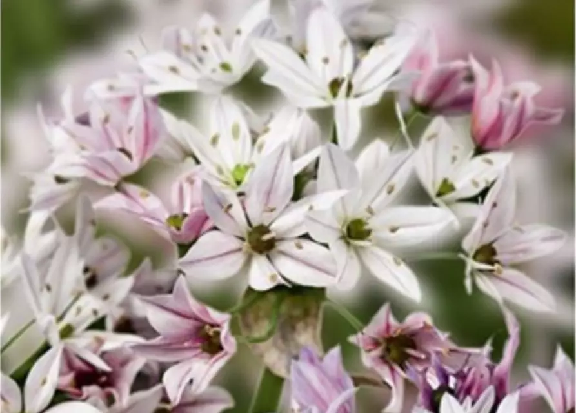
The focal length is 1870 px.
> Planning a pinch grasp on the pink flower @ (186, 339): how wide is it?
Approx. 1.1 cm.
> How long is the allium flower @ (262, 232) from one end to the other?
Approx. 1.7 cm.
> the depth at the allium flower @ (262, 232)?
Approx. 18.8 cm.
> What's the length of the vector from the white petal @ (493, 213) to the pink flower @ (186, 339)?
Approx. 3.5 cm.
